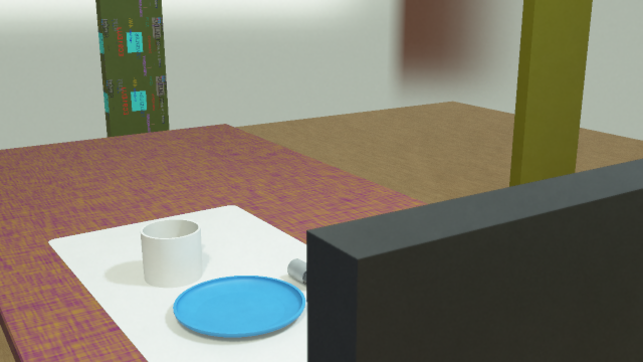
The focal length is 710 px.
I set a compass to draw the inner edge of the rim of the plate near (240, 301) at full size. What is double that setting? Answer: 5.9 inches.
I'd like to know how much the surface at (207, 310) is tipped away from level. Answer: 0 deg.
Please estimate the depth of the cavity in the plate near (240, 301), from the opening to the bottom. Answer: 0.5 inches.
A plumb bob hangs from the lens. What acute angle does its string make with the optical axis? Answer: 74 deg.
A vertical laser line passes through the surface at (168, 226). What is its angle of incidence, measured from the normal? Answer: 90 deg.
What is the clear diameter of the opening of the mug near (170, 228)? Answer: 2.9 inches.
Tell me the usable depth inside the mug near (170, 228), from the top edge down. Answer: 2.5 inches.
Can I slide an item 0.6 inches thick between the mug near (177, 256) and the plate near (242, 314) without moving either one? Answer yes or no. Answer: Yes.
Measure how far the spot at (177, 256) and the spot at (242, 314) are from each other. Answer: 5.1 inches.
